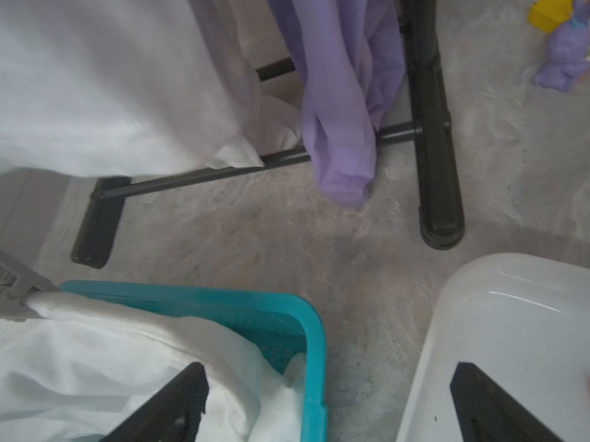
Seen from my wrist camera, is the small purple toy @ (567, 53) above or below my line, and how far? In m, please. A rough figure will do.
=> 0.12 up
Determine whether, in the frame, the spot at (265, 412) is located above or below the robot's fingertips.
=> below
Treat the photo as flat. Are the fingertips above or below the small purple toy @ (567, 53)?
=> below
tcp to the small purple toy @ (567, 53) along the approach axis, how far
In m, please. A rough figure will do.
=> 0.21
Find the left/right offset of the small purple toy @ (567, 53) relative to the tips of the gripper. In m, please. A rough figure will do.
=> 0.21 to the right
